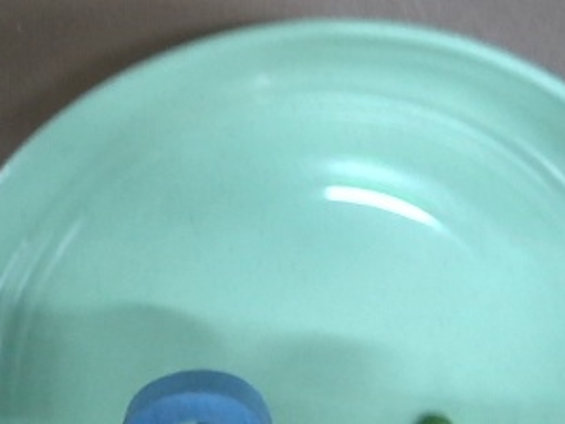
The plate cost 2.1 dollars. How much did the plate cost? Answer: The plate cost 2.1 dollars.
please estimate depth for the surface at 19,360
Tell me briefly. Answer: Estimated at 176mm.
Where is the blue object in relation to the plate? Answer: The blue object is over the plate, at the bottom of the view.
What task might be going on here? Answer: Possibly placing items on or picking them from a plate
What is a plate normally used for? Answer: Holding or serving food
